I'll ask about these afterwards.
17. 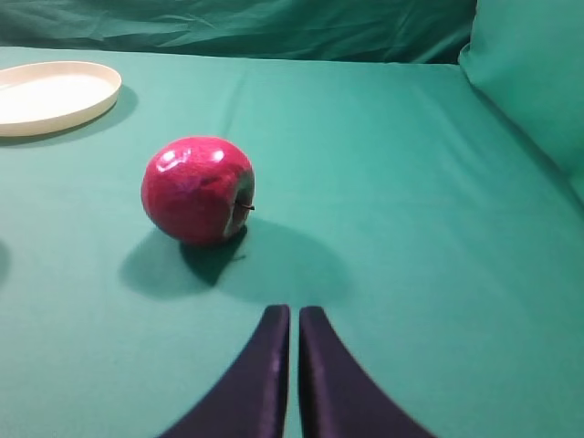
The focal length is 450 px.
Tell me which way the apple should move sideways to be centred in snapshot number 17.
right
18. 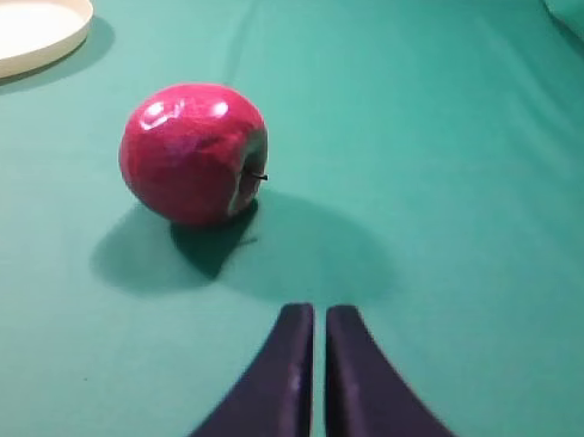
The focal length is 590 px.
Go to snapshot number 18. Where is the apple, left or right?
left
